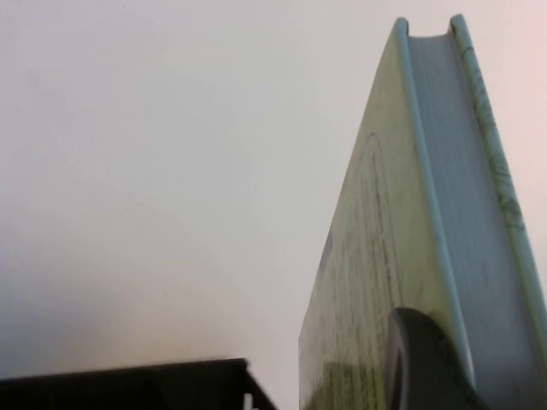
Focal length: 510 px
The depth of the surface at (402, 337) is 10 cm.
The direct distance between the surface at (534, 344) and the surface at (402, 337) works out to 2 cm.
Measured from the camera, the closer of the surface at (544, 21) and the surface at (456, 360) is the surface at (456, 360).
